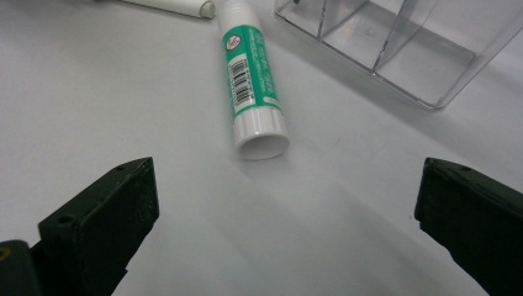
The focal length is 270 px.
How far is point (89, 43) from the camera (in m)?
0.183
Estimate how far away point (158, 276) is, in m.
0.112
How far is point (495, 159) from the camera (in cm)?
13.3
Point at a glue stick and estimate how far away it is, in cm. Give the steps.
Location: (253, 93)
Edge pixels: (228, 84), (270, 73)
Span in pixels = √((270 − 228)² + (84 − 73)²) = 43 px
True span ≈ 2.2 cm
Depth = focal length × true span ÷ span in pixels = 270 × 2.2 ÷ 43 = 13.8 cm
